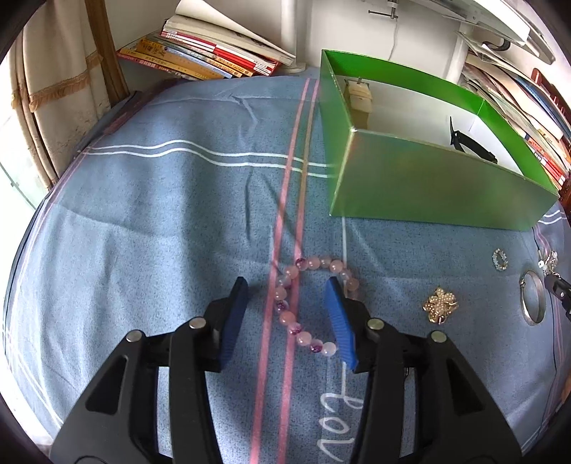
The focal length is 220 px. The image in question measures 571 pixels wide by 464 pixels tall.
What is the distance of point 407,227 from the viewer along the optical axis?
0.494ft

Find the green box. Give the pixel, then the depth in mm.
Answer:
[428, 185], 116 mm

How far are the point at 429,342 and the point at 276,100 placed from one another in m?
0.291

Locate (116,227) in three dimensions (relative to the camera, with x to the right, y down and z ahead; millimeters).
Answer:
(-147, 1, 150)

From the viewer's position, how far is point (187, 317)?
0.376 feet

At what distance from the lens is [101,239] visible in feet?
0.471

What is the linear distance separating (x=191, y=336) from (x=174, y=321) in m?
0.059

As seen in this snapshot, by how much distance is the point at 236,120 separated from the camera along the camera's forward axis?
228mm

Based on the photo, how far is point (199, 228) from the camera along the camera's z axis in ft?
0.484

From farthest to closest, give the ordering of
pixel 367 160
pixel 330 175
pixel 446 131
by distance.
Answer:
1. pixel 446 131
2. pixel 330 175
3. pixel 367 160

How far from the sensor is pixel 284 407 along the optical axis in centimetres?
8.8

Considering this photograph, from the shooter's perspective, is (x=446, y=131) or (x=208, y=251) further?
(x=446, y=131)

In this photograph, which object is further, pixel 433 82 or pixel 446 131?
pixel 446 131

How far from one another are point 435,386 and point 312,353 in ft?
0.253

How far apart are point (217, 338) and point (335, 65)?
29.7cm

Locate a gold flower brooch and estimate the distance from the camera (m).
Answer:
[439, 303], 0.107 m

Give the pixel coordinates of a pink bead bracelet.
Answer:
(303, 299)

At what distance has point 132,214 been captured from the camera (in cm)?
15.7

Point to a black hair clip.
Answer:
(470, 144)

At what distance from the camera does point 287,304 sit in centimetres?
12.2

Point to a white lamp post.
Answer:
(290, 31)

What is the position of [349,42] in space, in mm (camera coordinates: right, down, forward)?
(137, -391, 328)
